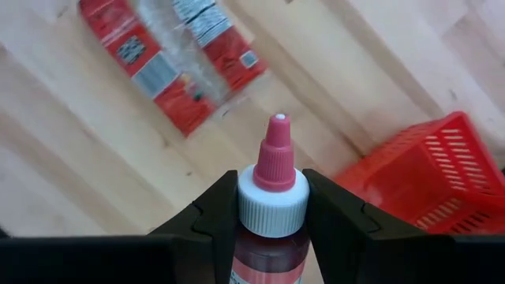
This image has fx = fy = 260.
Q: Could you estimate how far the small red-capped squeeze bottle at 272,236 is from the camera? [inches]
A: 3.5 inches
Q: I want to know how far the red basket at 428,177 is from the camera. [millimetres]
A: 268 millimetres
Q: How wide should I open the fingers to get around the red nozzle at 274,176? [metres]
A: 0.012 metres
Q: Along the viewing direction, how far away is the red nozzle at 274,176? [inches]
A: 3.5 inches
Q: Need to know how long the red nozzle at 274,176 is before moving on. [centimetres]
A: 2.6 centimetres
